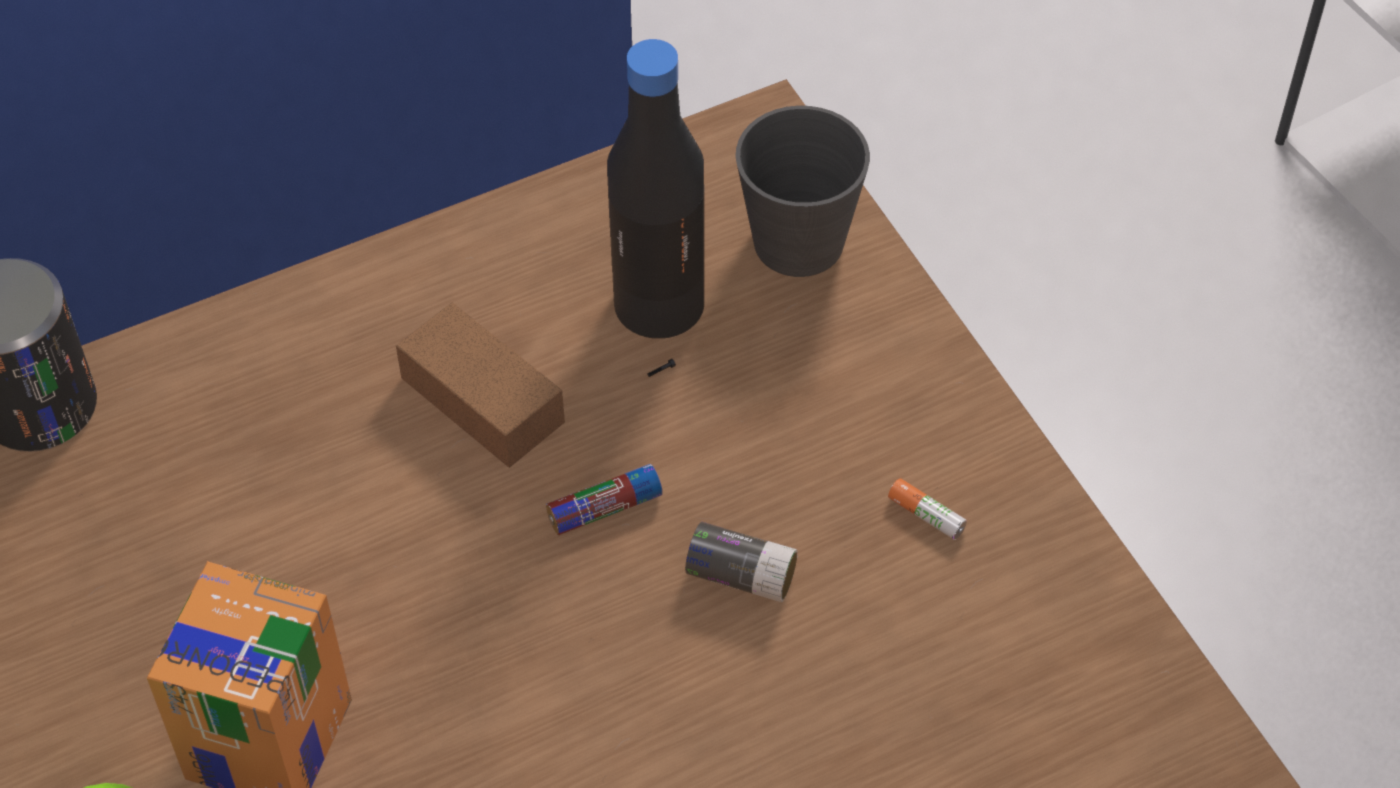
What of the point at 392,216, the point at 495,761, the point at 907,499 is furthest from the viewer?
the point at 392,216

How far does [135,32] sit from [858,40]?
3.457 feet

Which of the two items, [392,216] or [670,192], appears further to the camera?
[392,216]

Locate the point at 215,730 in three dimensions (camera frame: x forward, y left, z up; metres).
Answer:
(1.328, 0.265, -0.184)

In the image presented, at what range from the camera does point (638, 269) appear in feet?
5.023

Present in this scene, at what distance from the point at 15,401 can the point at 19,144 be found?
397 mm

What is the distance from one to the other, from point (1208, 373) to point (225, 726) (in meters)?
1.325

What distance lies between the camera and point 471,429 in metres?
1.531

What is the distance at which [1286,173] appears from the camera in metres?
2.541

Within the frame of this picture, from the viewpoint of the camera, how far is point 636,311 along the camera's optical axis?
1568mm

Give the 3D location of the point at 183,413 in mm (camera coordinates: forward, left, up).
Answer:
(1551, 330, -12)

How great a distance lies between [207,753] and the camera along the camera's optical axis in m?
1.357

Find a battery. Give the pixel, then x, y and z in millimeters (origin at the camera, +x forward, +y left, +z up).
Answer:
[927, 509], at (1490, -140, -71)

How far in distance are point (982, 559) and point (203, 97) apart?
755 millimetres

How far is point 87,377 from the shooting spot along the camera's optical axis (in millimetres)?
1528

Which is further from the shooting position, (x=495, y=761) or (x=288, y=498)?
(x=288, y=498)

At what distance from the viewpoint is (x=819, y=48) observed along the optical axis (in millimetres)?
2650

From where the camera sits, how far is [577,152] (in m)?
2.133
